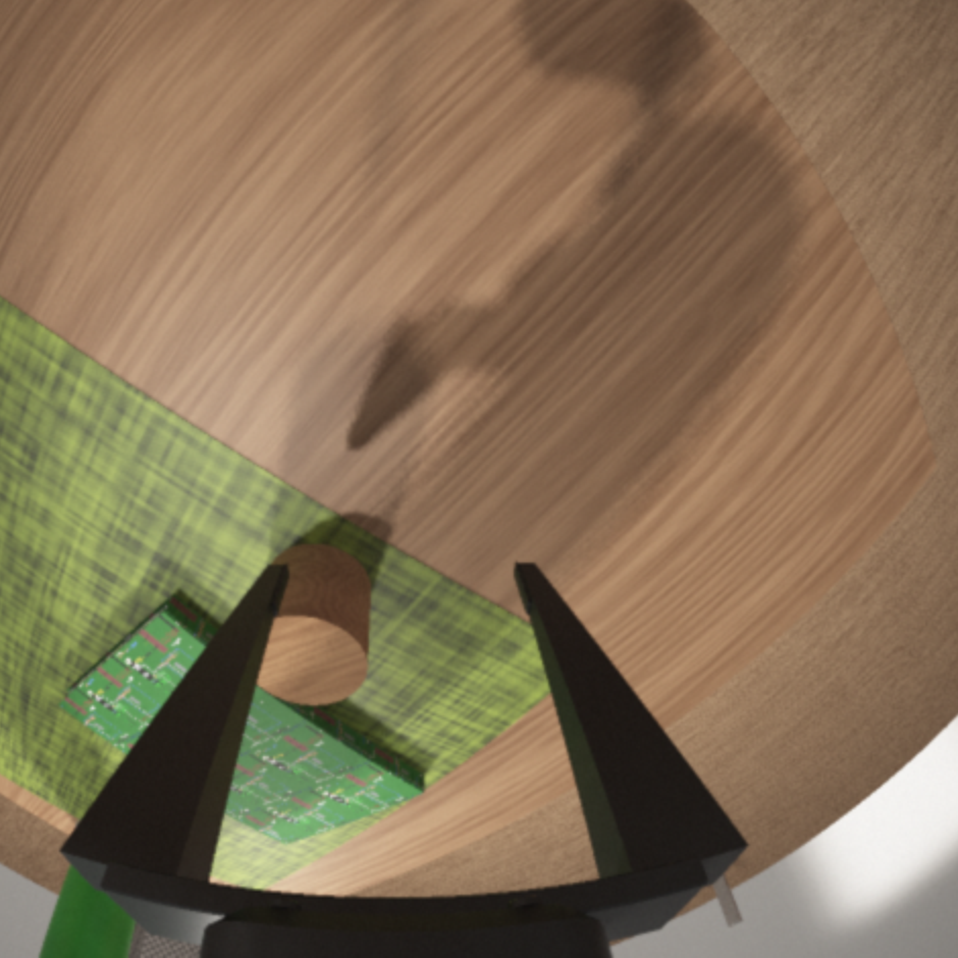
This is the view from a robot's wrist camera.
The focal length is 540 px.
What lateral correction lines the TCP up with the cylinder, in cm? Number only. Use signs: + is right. -3.1
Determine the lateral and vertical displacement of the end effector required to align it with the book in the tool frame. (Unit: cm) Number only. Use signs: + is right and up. -7.1, -16.1
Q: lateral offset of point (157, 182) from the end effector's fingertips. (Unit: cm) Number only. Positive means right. -9.4
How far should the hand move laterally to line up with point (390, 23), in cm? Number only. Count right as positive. -0.4
